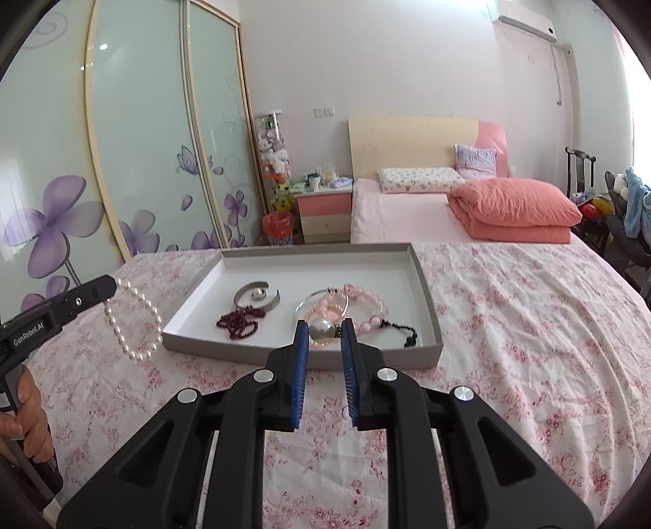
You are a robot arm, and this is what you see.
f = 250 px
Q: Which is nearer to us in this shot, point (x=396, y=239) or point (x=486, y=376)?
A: Point (x=486, y=376), I think.
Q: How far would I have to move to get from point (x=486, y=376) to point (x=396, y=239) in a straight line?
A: Roughly 37.8 inches in a straight line.
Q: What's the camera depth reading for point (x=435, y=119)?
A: Roughly 68.6 inches.
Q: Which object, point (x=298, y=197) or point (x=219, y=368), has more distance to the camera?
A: Point (x=298, y=197) lies farther out.
